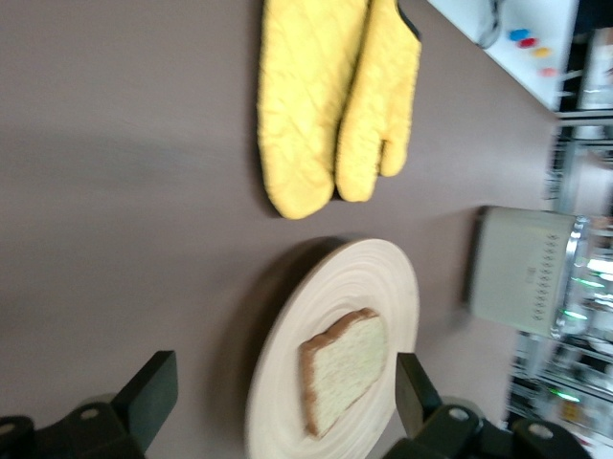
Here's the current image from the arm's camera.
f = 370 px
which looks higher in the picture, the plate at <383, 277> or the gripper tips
the plate at <383, 277>
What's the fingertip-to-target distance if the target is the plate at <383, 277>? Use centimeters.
29.6
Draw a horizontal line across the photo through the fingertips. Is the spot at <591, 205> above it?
yes
